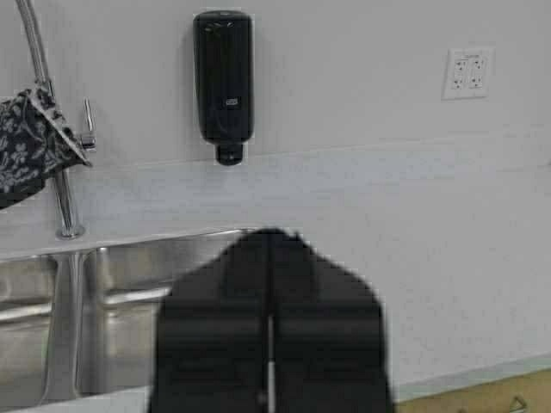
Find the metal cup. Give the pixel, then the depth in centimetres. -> I can't see the metal cup here.
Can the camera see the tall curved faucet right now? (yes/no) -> yes
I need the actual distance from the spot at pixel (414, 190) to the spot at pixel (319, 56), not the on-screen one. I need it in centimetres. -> 35.7 cm
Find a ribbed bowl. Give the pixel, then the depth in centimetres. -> I don't see the ribbed bowl anywhere in the frame.
